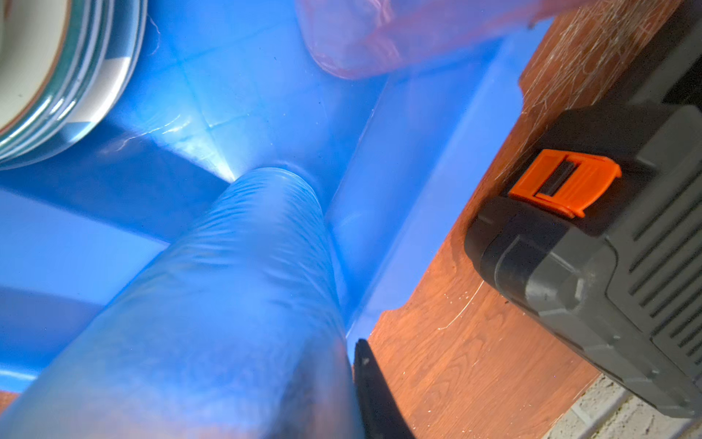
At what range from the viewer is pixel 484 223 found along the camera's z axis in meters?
0.187

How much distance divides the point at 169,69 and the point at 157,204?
0.258ft

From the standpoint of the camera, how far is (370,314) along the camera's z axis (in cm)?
10.2

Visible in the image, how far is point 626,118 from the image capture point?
0.460 feet

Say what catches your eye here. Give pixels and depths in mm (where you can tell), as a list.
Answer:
- black ribbed tool case (608,247): 135 mm
- pink tumbler (399,34)
- blue tumbler (235,304)

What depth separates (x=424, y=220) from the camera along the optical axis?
0.300ft

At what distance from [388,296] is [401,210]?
33mm

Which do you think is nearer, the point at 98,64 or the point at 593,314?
the point at 98,64

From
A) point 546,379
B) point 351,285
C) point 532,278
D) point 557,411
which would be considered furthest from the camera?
point 557,411

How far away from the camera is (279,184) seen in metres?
0.142

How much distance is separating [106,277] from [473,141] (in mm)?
234

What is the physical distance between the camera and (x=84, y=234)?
0.160 meters

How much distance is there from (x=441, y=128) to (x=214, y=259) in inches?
3.47

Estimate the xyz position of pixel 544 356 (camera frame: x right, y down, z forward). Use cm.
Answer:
(24.0, 15.4, 28.3)

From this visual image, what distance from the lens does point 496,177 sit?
0.656 feet

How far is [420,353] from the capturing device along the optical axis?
252 millimetres

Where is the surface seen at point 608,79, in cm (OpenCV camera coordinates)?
(20.8, -9.6, 18.8)

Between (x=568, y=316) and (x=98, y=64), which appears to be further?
(x=568, y=316)
